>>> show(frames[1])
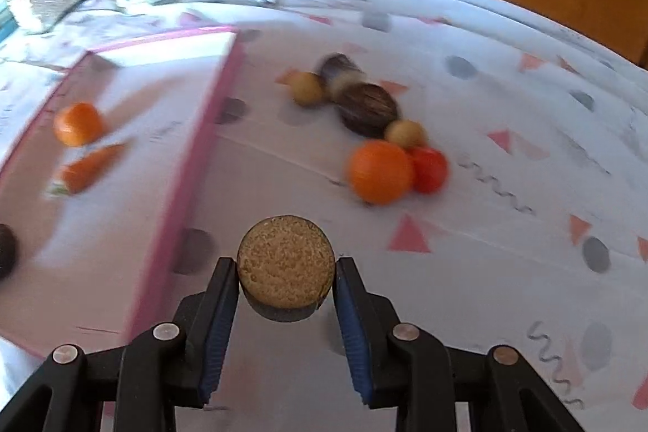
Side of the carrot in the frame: left.
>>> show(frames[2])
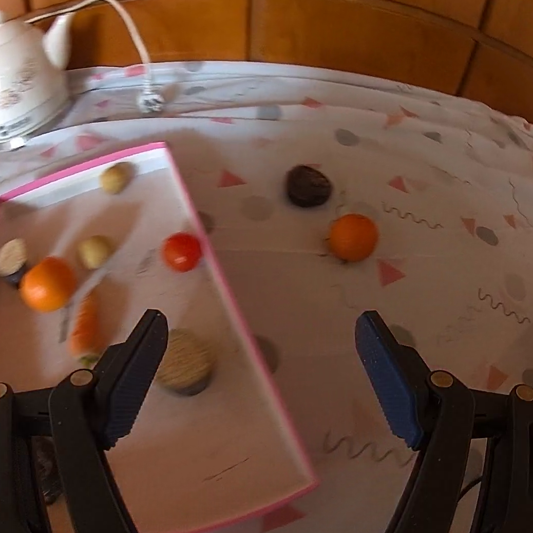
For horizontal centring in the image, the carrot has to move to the right.
